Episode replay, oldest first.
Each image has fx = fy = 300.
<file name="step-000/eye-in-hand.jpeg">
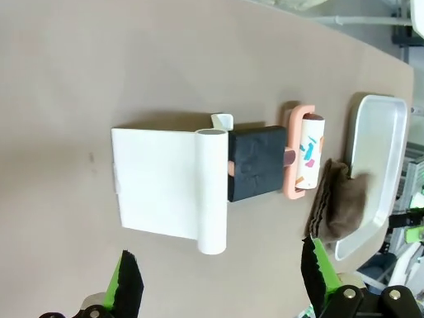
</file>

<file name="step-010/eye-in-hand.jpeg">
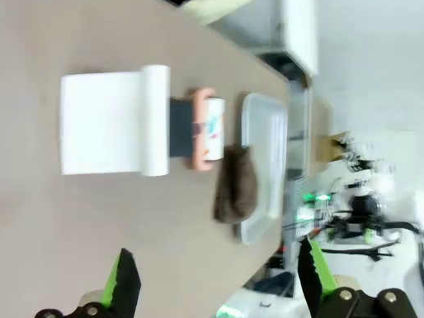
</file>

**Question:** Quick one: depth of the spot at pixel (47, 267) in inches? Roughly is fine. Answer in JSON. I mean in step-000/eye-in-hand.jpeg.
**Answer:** {"result_in": 10}

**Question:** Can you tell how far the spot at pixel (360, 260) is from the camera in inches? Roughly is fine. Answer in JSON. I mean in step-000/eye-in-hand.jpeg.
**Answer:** {"result_in": 31}

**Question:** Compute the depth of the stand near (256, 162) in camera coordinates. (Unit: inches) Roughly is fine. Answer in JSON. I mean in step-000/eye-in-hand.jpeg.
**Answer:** {"result_in": 13}

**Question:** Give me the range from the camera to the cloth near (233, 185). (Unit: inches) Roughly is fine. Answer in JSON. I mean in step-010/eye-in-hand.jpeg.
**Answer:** {"result_in": 24}

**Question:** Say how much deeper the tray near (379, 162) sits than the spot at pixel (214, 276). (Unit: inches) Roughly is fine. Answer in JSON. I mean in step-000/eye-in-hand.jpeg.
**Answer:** {"result_in": 11}

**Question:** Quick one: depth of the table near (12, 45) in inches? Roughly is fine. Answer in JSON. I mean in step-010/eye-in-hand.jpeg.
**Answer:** {"result_in": 9}

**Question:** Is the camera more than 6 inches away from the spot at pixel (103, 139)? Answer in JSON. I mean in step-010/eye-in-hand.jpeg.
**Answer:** {"result": true}

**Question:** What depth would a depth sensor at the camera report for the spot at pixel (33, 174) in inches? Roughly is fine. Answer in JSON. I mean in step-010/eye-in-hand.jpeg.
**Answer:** {"result_in": 10}

